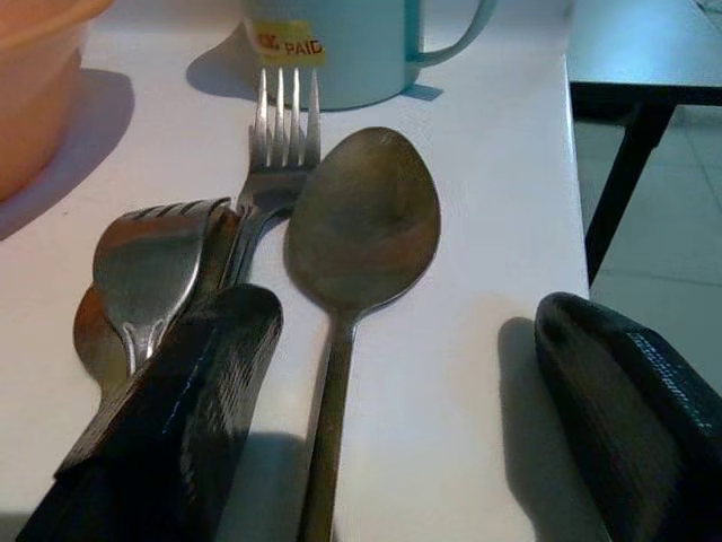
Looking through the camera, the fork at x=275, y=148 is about 0.163m away.
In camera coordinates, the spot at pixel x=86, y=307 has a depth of 0.115m.
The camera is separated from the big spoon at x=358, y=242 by 0.119m.
